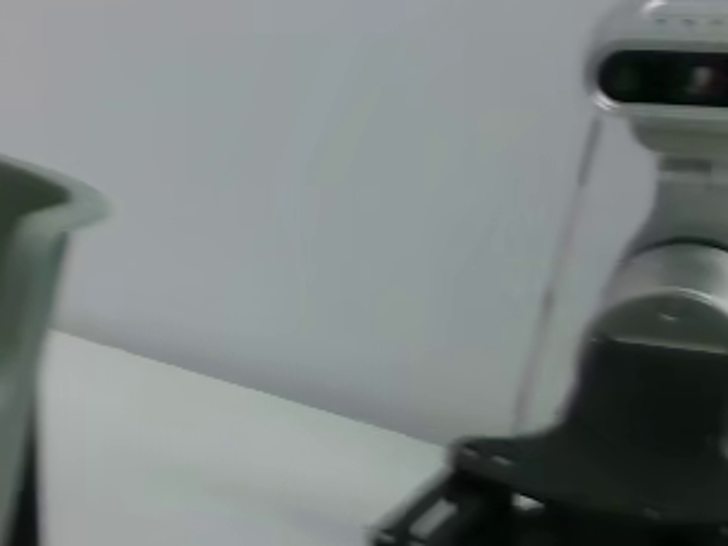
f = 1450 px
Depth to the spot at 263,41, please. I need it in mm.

It's roughly 892 mm from the lens.

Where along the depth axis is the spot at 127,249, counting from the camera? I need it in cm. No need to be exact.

Looks like 93 cm.

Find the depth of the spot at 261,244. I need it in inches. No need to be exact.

Its depth is about 36 in.

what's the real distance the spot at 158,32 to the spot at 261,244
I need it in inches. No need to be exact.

It comes to 6 in.

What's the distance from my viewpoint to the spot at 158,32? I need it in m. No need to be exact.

About 0.90 m.

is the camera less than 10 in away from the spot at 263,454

no

